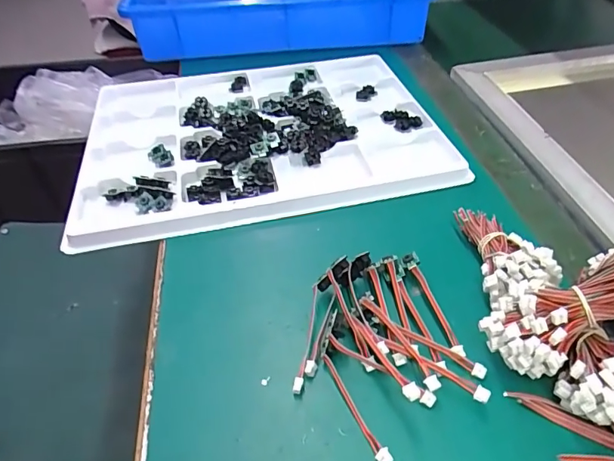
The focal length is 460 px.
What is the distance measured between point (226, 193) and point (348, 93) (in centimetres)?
23.6

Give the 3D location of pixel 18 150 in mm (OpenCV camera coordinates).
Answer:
(-575, -161, 973)

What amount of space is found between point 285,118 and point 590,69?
43.0 cm

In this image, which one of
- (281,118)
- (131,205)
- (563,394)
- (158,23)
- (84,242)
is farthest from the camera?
(158,23)

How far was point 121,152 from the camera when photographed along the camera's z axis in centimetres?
49.3

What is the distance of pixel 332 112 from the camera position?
1.656ft

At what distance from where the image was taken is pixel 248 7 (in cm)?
60.8

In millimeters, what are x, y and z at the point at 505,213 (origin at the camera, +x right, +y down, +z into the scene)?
(175, -15, 398)

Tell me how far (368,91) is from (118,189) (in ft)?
1.018

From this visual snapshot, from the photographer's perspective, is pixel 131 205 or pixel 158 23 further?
pixel 158 23

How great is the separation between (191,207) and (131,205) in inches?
2.52

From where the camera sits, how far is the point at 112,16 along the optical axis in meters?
1.295

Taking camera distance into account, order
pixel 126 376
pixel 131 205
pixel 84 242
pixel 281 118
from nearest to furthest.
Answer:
pixel 84 242 → pixel 131 205 → pixel 281 118 → pixel 126 376

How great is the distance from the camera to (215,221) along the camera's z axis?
406mm

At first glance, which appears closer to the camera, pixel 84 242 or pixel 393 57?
pixel 84 242

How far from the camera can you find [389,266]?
346mm

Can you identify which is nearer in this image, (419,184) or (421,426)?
(421,426)

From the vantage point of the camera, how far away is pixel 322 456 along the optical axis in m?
0.262

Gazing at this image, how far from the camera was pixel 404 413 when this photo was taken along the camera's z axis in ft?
0.916

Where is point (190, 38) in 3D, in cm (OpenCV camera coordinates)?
(-15.4, -25.6, 63.1)

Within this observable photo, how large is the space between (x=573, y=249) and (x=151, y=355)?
334mm

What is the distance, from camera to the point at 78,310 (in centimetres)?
72.2

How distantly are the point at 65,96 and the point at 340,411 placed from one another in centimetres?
101.8
